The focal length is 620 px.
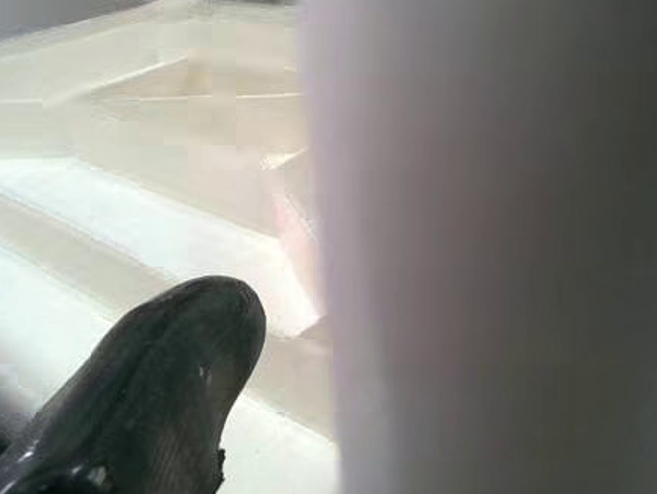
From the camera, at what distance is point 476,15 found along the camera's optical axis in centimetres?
6.3

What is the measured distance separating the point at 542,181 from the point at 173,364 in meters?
0.046

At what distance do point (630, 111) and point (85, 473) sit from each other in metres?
0.063

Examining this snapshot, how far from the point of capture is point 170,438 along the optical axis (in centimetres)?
6.9

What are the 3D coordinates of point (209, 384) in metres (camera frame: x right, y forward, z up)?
(-0.015, 0.080, -0.017)

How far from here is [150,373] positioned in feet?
0.227

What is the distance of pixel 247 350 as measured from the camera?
9.4 centimetres

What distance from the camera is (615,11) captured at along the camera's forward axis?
56 millimetres

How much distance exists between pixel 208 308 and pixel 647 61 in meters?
0.061

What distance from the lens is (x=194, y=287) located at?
9.3 cm

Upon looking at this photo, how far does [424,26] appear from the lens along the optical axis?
6.7 centimetres

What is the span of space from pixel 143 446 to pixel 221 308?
26 millimetres

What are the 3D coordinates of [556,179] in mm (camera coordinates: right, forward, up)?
(24, 63, 7)

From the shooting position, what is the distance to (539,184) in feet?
0.210

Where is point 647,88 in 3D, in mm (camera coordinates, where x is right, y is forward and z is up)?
(31, 58, 16)

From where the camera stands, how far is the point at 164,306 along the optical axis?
81mm
